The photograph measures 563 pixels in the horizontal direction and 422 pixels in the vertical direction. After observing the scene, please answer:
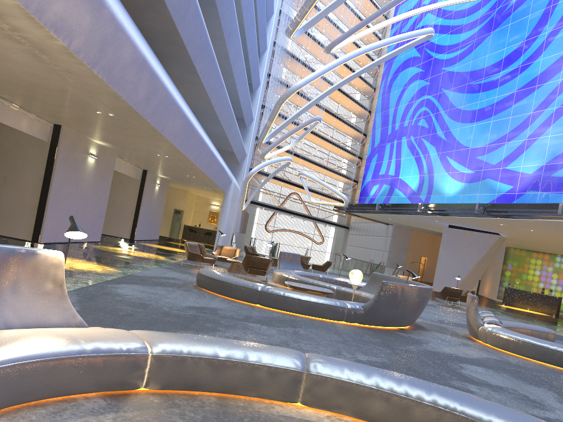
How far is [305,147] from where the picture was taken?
51098 millimetres

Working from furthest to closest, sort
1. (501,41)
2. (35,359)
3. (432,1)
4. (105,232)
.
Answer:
(432,1), (501,41), (105,232), (35,359)

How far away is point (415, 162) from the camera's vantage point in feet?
115

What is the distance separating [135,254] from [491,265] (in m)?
29.6

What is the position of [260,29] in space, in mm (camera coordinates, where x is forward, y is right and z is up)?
(34863, -1287, 11251)

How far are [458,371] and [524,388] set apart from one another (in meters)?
0.90

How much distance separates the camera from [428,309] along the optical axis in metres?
18.7

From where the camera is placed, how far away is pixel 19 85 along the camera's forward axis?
1114 centimetres

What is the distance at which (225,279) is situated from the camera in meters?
11.4

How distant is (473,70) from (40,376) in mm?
31465

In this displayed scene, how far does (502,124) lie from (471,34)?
709 cm

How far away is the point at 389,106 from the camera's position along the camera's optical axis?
40.1 m

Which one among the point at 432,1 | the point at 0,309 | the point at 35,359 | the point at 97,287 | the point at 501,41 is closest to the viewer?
the point at 35,359

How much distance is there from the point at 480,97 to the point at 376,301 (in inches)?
886

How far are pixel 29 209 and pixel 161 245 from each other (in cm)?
1127

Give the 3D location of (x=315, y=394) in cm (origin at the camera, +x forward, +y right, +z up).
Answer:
(473, 29, -158)

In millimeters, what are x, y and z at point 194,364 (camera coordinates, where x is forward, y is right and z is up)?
(4537, -720, -1268)

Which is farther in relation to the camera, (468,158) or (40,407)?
(468,158)

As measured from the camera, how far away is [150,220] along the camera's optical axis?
94.9 feet

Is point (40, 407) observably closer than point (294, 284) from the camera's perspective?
Yes

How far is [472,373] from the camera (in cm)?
812

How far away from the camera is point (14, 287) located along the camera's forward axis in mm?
4235

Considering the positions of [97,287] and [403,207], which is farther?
[403,207]
